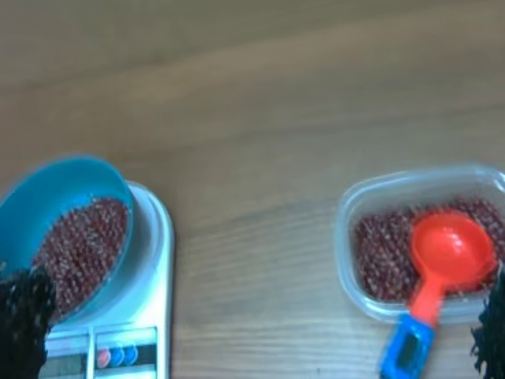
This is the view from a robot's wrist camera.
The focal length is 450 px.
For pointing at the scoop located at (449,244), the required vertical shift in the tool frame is down.
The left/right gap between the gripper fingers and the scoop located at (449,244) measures 15.3cm to the right.
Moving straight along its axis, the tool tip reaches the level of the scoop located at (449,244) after 24.3cm.
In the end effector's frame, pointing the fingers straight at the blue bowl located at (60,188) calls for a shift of 23.3cm to the left and 18.4cm down.
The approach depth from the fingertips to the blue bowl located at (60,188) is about 33.7cm.
